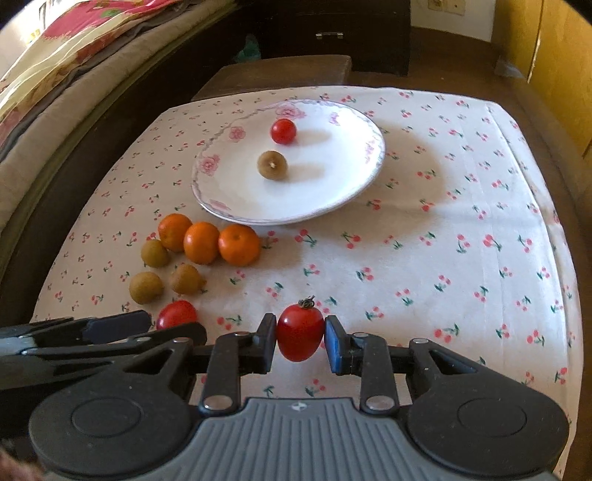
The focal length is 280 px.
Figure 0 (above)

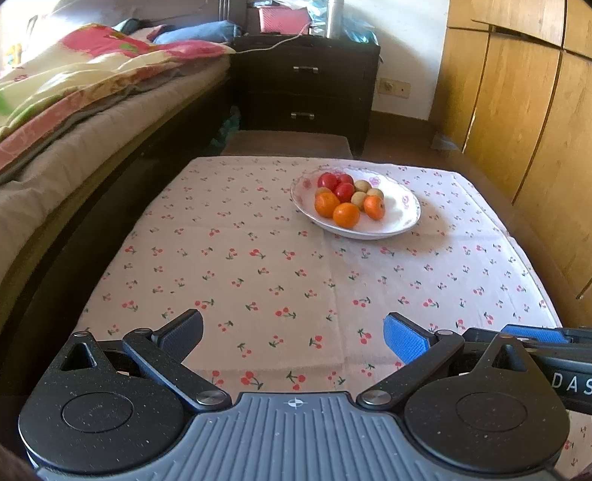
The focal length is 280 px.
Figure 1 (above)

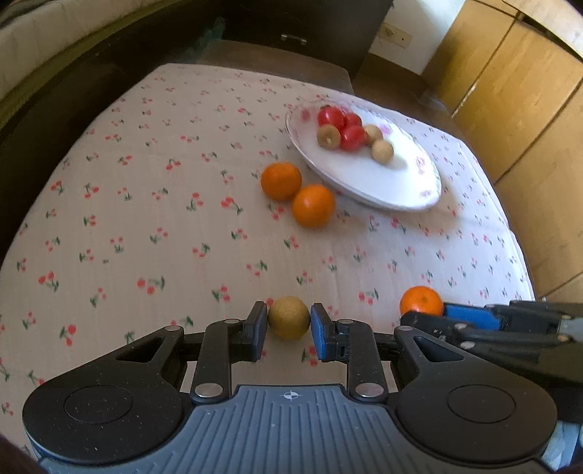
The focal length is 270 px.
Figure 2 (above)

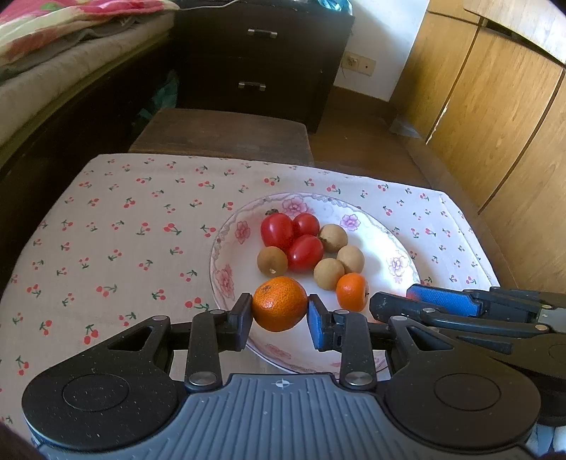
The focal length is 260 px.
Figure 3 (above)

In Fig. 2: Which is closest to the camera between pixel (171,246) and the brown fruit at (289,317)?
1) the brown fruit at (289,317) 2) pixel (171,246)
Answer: 1
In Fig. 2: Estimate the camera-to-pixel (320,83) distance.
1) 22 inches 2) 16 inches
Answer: 2
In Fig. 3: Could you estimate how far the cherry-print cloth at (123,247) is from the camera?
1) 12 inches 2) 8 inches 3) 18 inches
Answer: 2
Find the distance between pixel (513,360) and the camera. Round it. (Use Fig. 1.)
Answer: 3 inches
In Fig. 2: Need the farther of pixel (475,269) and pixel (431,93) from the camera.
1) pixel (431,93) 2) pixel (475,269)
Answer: 1
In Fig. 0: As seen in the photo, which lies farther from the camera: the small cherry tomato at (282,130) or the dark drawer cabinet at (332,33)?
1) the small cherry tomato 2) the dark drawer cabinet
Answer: 2
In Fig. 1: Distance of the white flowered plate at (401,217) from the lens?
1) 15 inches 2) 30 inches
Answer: 1
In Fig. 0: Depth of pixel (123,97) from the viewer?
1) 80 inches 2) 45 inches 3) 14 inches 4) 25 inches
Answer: 3
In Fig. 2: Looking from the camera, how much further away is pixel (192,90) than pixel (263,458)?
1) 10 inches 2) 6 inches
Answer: 1
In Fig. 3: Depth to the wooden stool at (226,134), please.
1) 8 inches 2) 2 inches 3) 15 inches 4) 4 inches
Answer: 3
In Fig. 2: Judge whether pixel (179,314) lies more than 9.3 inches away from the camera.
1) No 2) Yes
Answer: 1
